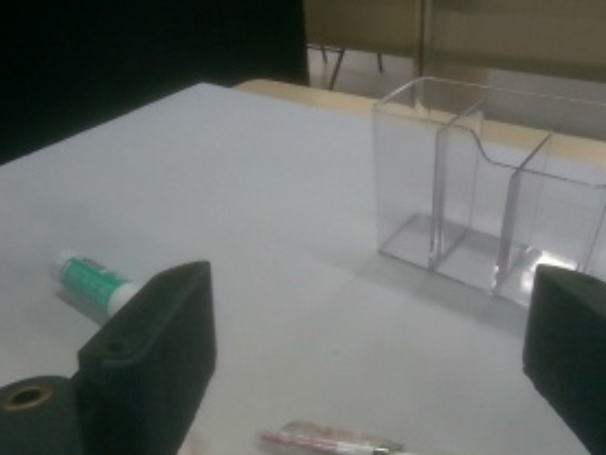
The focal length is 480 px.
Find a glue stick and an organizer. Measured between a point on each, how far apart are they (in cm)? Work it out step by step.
Glue stick: at (88, 280), depth ≈ 29.5 cm
Organizer: at (510, 190), depth ≈ 23.5 cm
Offset in the image plane ≈ 24.2 cm
Depth offset = 29.5 − 23.5 = 6.0 cm
Distance = √(offset in the image plane² + depth offset²) = √(24.2² + 6.0²) = 24.9 cm
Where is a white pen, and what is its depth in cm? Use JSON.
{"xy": [306, 440], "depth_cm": 22.0}
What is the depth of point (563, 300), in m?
0.086
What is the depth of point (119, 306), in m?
0.275
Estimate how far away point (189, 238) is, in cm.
36.2
